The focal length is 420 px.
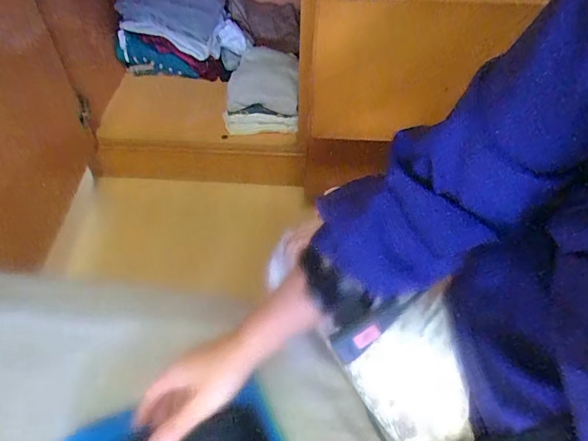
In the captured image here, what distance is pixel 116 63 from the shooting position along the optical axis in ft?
3.758

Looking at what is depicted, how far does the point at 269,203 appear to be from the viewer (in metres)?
1.170

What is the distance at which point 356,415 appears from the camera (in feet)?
1.552

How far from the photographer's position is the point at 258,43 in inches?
48.10

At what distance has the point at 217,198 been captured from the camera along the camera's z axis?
1141mm

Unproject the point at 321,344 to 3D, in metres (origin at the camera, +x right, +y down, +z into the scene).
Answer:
(0.032, 0.147, 0.500)

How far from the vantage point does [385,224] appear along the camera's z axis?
1.127 feet

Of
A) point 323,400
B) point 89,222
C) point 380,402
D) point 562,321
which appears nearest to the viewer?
point 562,321

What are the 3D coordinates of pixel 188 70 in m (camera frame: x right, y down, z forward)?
(-0.296, -0.420, 1.189)

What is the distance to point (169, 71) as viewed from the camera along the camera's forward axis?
1208 mm

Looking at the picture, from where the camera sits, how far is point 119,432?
1.373 feet

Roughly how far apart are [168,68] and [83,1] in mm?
272

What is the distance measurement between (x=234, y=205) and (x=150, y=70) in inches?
17.94

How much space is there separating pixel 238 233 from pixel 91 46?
23.70 inches

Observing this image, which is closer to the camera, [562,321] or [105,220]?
[562,321]

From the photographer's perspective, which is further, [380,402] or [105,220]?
[105,220]

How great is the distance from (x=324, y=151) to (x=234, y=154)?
0.234m

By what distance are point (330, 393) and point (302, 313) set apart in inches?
6.27

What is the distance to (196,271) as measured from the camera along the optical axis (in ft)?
3.775

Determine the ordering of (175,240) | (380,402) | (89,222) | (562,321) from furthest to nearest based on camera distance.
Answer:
1. (175,240)
2. (89,222)
3. (380,402)
4. (562,321)

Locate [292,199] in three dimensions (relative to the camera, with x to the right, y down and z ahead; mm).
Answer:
(-4, -58, 1178)

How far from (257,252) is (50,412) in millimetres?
759

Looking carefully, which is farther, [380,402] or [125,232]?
[125,232]
